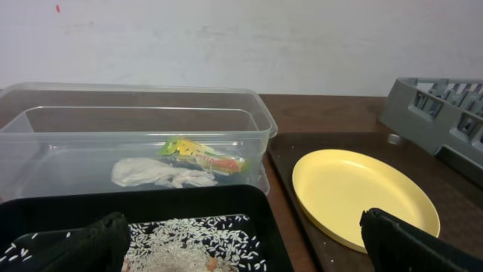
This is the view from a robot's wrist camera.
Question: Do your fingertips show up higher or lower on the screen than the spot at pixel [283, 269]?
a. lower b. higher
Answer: b.

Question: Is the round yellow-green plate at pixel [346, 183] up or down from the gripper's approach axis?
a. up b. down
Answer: b.

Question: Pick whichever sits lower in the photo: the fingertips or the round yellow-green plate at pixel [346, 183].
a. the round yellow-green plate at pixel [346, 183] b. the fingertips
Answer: b.

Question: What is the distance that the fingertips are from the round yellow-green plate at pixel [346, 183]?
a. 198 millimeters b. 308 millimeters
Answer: b.

